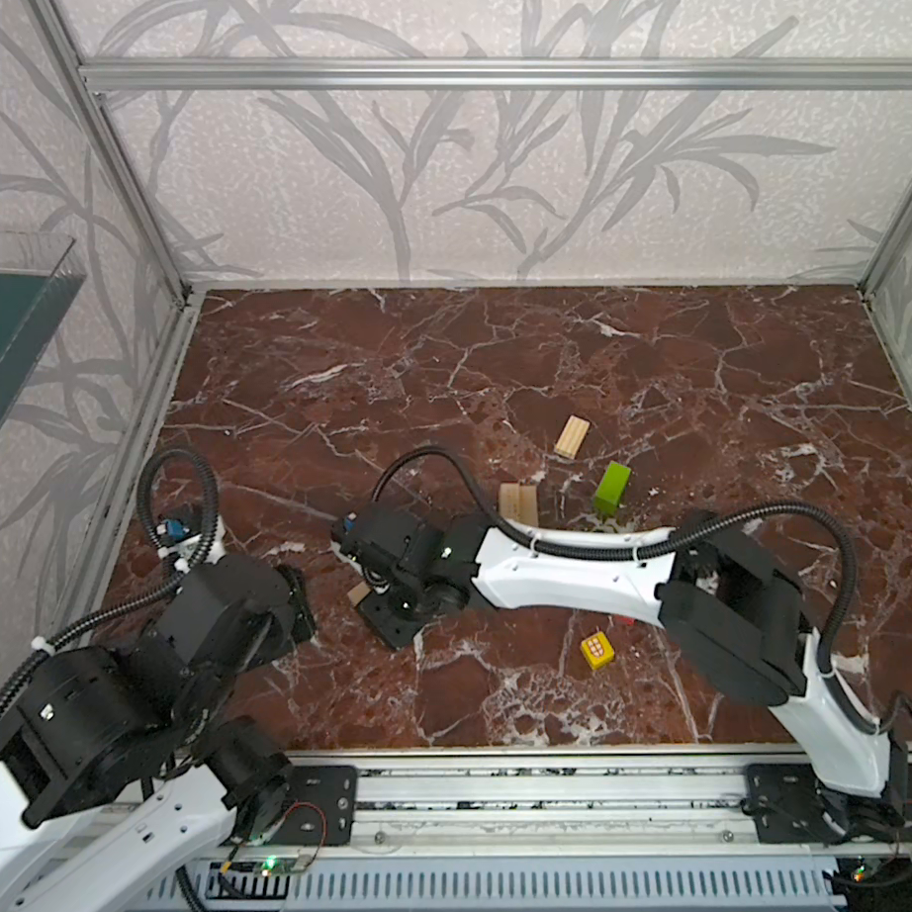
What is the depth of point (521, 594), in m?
0.62
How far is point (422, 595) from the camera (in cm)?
66.6
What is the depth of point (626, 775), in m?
0.78
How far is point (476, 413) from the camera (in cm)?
107.9
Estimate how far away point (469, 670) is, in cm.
84.7
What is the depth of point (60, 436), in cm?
96.6
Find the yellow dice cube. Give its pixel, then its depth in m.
(595, 648), 0.841 m
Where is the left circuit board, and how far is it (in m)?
(269, 866), 0.722 m
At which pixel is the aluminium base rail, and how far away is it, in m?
(654, 800), 0.768 m
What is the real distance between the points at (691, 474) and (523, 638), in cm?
32.5
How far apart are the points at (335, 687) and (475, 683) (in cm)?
16.0
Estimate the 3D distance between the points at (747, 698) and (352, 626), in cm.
49.4
